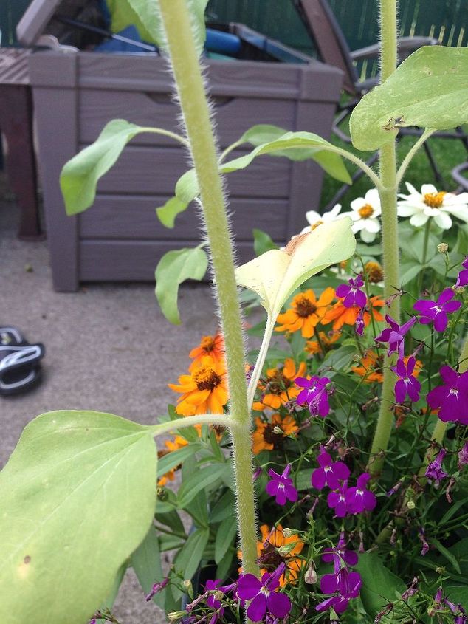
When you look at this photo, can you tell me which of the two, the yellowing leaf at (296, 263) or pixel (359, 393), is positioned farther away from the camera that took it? pixel (359, 393)
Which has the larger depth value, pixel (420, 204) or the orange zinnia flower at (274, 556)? pixel (420, 204)
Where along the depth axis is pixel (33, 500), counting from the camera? 49.8cm
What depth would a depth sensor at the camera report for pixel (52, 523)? 48.4cm
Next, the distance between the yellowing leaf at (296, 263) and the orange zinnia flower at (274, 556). 21.1cm
